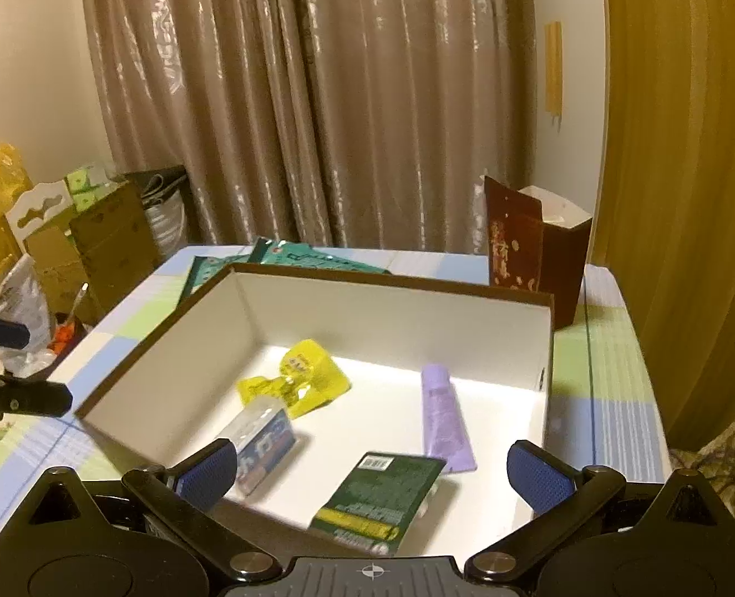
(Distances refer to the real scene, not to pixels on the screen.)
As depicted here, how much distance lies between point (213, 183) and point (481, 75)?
112.5 centimetres

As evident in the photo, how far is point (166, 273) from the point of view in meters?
0.71

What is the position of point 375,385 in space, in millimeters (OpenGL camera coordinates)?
(8, -89, -420)

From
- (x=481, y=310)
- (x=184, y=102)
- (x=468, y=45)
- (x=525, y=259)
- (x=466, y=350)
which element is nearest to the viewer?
(x=481, y=310)

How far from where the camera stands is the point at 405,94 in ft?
4.16

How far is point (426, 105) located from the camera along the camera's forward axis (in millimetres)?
1264

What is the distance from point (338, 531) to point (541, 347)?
0.23 metres

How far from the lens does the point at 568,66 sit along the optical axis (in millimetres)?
649

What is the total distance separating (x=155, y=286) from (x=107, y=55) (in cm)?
155.9

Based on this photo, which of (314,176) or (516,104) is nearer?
(516,104)

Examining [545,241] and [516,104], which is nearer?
[545,241]

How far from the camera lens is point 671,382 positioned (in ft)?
2.09

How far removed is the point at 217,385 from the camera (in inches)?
17.18

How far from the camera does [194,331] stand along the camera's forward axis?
1.313 ft

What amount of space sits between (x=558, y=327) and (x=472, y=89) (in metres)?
1.01

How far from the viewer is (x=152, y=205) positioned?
138.1cm

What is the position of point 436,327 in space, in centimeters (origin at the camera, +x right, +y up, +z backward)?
(6.4, -2.7, -38.5)

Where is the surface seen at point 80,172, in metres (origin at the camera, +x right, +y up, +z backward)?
(-1.028, 0.486, -1.190)

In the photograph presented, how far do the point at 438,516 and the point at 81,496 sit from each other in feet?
0.94

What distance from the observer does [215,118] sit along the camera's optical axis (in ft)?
4.73

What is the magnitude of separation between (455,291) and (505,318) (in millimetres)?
50

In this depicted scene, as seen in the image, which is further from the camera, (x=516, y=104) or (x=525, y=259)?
(x=516, y=104)

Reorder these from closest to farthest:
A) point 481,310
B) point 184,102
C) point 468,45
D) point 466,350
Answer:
point 481,310 < point 466,350 < point 468,45 < point 184,102
